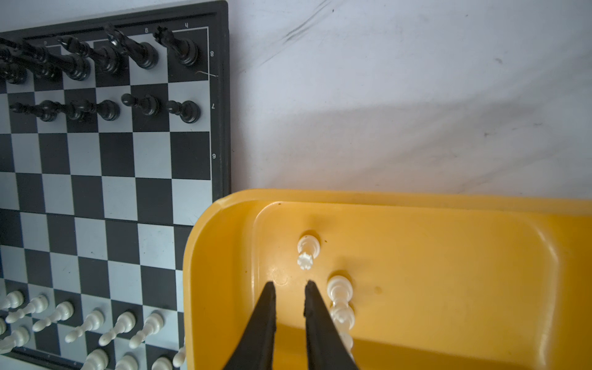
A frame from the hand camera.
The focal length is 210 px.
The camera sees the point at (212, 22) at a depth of 15.1 centimeters.
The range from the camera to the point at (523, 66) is 13.4 centimeters.
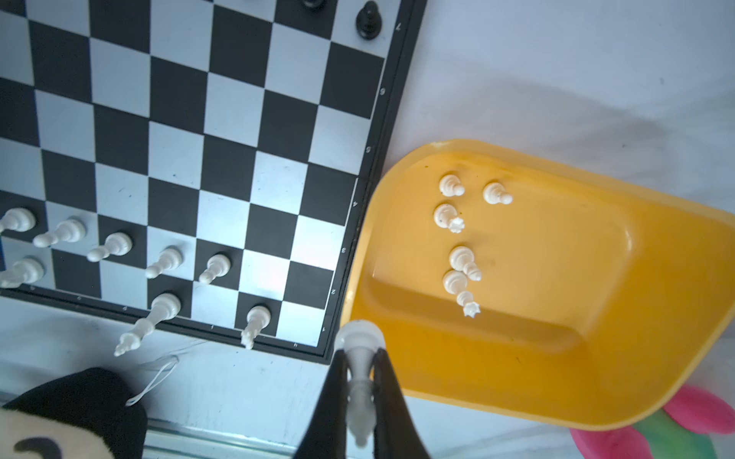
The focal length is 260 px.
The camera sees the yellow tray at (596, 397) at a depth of 20.8 centimeters.
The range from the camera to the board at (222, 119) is 17.0 centimeters.
